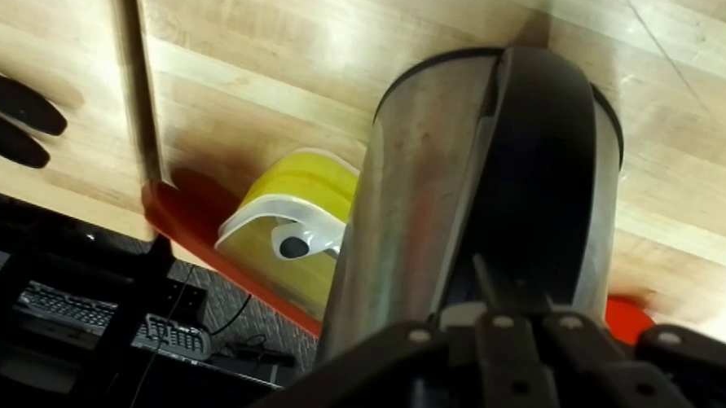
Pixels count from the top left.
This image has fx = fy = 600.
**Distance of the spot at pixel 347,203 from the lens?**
Around 43 cm.

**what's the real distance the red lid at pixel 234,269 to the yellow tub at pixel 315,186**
Around 10 cm.

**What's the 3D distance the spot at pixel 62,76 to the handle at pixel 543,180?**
Around 38 cm.

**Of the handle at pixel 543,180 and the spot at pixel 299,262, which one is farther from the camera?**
The spot at pixel 299,262.

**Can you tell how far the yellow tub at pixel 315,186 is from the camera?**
Around 42 cm.

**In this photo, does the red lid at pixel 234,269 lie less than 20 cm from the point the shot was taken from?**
No.

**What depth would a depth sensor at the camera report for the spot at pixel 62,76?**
Around 45 cm.

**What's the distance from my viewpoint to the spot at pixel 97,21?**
Around 40 cm.

